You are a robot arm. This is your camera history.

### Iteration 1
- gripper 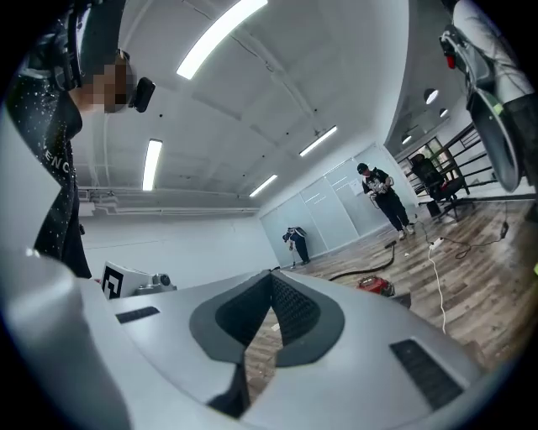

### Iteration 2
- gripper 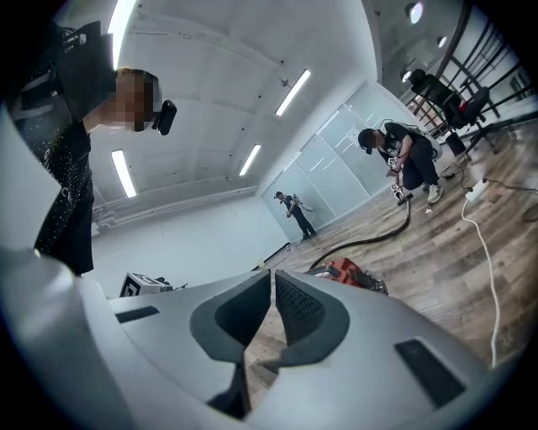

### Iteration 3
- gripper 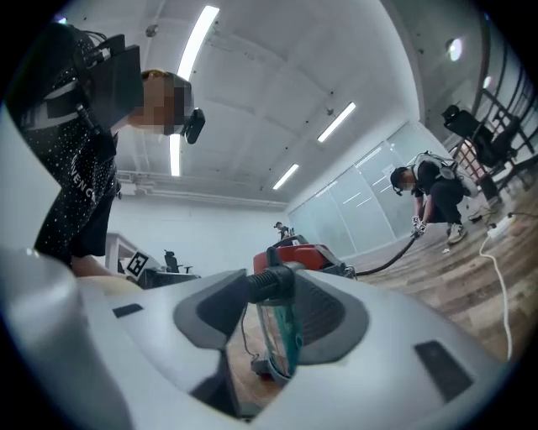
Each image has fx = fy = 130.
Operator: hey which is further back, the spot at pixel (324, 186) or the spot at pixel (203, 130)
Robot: spot at pixel (324, 186)
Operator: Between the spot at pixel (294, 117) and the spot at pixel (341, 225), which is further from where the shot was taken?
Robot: spot at pixel (341, 225)
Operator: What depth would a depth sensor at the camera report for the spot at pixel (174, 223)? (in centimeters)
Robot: 339
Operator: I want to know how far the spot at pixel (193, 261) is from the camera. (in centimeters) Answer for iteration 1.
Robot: 319
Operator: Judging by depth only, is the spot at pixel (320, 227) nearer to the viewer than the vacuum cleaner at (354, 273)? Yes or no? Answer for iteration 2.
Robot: No.
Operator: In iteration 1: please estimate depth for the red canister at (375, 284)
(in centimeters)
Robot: 65
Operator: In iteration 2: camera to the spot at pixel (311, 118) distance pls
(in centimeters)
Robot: 324
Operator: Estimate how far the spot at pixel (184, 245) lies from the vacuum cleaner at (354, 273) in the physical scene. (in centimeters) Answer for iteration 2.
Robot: 415
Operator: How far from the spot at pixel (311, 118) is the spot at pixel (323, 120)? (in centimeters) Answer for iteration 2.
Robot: 39
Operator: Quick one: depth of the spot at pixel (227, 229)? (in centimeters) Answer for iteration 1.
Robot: 463
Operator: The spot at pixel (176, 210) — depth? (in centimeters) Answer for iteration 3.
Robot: 359
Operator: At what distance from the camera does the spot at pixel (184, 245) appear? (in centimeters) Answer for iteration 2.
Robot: 327
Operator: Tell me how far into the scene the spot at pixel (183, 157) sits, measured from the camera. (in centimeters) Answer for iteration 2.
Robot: 319
